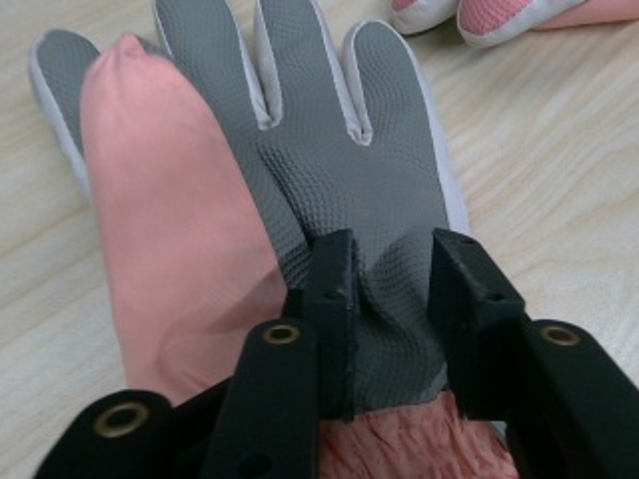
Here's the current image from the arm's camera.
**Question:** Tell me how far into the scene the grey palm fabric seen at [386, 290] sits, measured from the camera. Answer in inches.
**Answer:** 3.7 inches

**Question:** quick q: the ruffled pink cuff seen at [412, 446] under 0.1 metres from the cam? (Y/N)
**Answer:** Y

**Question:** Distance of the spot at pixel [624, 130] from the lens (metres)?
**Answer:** 0.170 metres

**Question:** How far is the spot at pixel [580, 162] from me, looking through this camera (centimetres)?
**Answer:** 16.3 centimetres

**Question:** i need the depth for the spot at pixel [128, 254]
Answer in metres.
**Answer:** 0.101 metres

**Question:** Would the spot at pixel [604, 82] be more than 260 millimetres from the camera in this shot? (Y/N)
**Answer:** N

